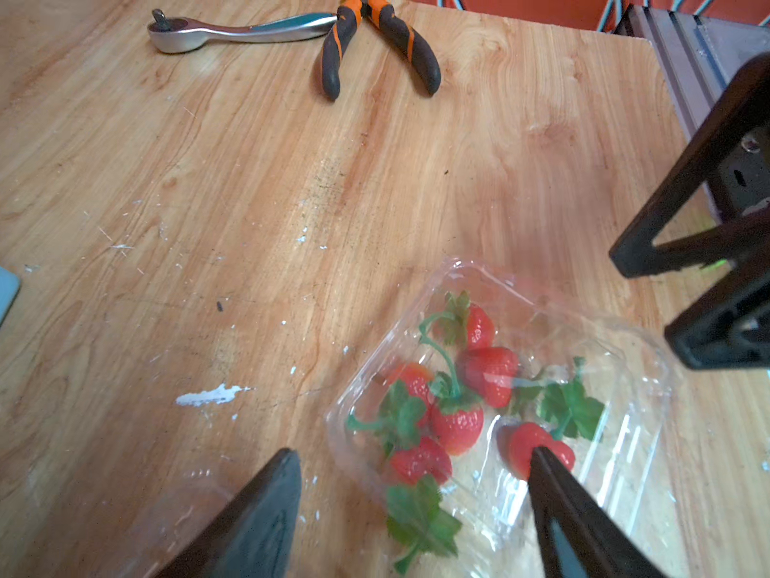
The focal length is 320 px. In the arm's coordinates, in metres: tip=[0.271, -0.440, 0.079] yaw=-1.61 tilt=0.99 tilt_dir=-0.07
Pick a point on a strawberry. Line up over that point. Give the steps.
Strawberry: pixel (424, 460)
Where the gripper would land: (407, 468)
Error right in the picture: about 0.008 m
Error up in the picture: about 0.002 m
Picture right, in the arm's axes = (cos(yaw), sin(yaw)) = (cos(-1.61), sin(-1.61)) = (-0.039, -0.999)
Picture up, in the arm's axes = (-sin(yaw), cos(yaw)) = (0.999, -0.039)
Move = error right * picture right + error up * picture up = 0.008 * (-0.039, -0.999) + 0.002 * (0.999, -0.039) = (0.002, -0.008) m
New position = tip + move = (0.271, -0.440) + (0.002, -0.008) = (0.273, -0.448) m
Distance to move = sqrt(0.002^2 + (-0.008)^2) = 0.008 m
Already lined up (within 0.02 m)? 0.008 < 0.02, so yes
